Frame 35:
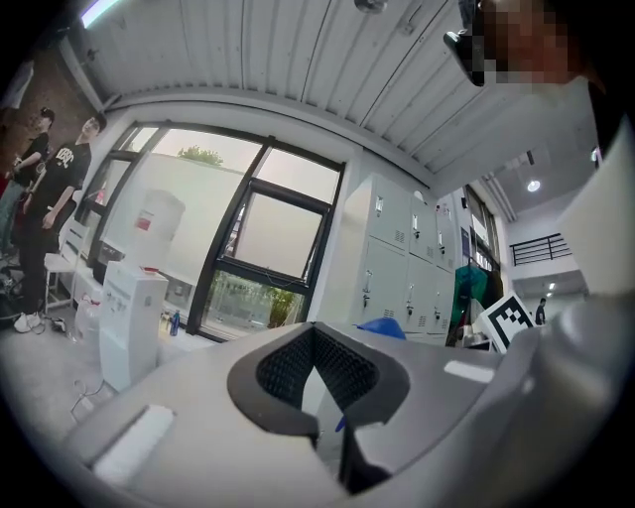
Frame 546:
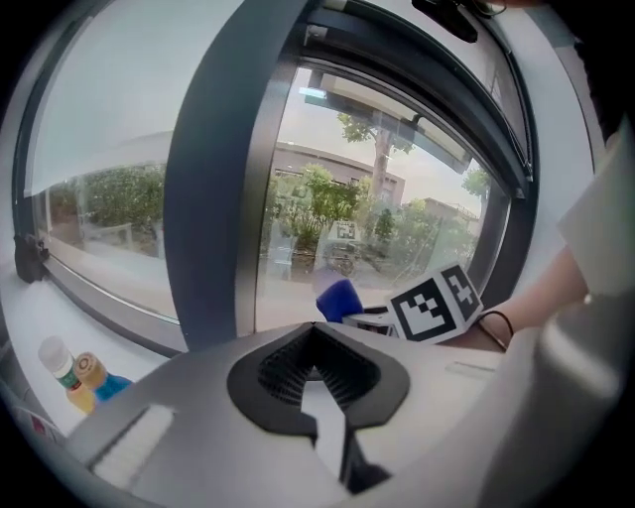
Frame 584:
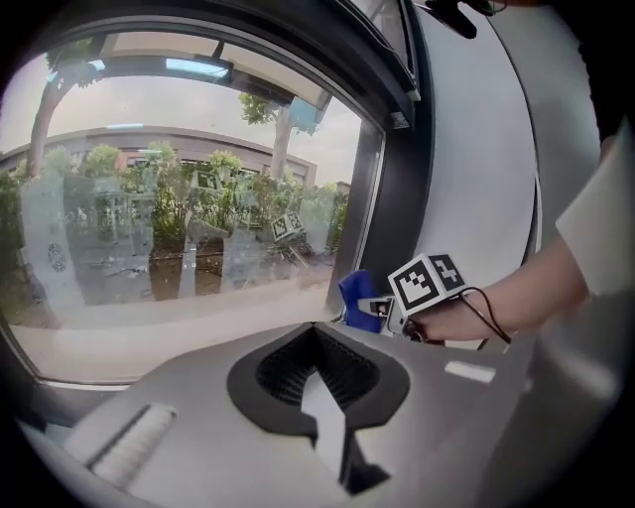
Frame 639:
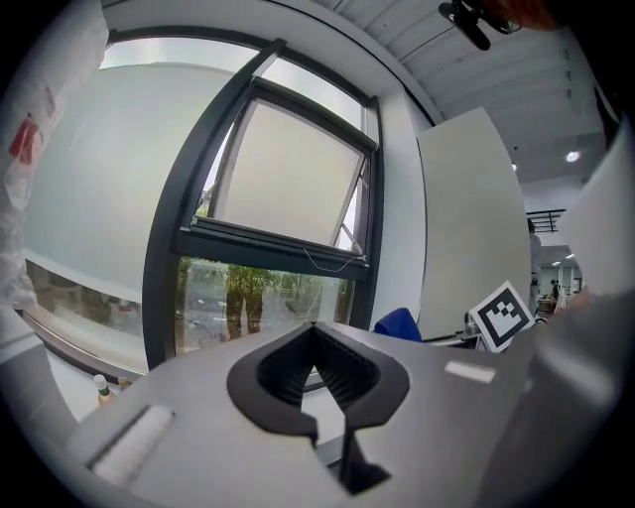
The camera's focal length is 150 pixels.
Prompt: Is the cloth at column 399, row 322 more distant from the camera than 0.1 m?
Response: yes

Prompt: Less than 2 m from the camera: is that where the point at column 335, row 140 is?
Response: yes

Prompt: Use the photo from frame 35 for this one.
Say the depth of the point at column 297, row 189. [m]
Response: roughly 1.58 m

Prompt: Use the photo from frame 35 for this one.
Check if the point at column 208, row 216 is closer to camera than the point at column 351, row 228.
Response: no

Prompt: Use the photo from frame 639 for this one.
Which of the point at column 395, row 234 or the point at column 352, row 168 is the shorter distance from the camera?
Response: the point at column 395, row 234

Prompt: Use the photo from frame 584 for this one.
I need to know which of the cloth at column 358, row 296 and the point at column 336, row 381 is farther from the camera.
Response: the cloth at column 358, row 296

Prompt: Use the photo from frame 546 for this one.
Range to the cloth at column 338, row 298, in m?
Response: roughly 0.25 m

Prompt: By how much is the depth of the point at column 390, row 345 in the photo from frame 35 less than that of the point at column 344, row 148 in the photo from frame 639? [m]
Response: 0.81 m

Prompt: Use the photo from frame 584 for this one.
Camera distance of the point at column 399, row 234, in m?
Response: roughly 0.34 m

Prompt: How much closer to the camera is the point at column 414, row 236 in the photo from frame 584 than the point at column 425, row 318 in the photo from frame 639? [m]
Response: 0.20 m

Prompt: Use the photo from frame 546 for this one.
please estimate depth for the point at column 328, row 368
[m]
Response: roughly 0.09 m

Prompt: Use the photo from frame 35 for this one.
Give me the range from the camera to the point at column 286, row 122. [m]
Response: roughly 1.31 m

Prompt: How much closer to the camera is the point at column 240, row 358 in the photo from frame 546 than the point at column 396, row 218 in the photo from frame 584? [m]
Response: 0.28 m

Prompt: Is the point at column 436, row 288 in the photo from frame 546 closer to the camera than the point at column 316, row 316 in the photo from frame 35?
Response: yes

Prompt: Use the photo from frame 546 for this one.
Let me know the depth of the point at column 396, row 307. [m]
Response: roughly 0.14 m

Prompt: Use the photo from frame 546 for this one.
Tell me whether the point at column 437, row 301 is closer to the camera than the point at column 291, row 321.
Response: yes

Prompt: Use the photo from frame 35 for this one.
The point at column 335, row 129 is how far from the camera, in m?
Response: roughly 1.40 m

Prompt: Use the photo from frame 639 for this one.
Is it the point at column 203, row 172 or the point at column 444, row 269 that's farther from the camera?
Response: the point at column 444, row 269

